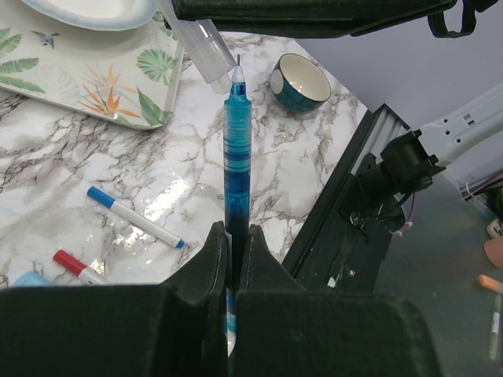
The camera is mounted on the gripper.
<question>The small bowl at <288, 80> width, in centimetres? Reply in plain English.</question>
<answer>The small bowl at <288, 80> is approximately 10.7cm in width.</answer>
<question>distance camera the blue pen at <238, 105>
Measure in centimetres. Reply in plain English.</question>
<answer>The z-distance from the camera to the blue pen at <238, 105> is 10.0cm.</answer>
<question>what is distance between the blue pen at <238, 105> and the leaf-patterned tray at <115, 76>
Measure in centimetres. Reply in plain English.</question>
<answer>The real-world distance between the blue pen at <238, 105> and the leaf-patterned tray at <115, 76> is approximately 40.5cm.</answer>
